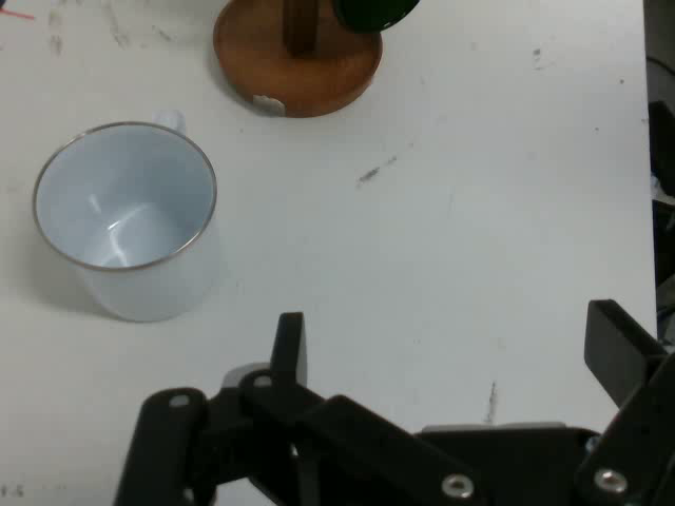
For the spot at pixel (548, 346) versus the spot at pixel (110, 139), closer to the camera is the spot at pixel (110, 139).
For the spot at pixel (252, 346) versus the spot at pixel (438, 31), closer to the camera is the spot at pixel (252, 346).
From the viewpoint of this photo, the spot at pixel (254, 125) is 53.9 cm away.
The range from the camera to the spot at pixel (542, 247) is 51.4 cm.
The estimated depth of the spot at pixel (400, 256) from the camera is 49.6 cm.
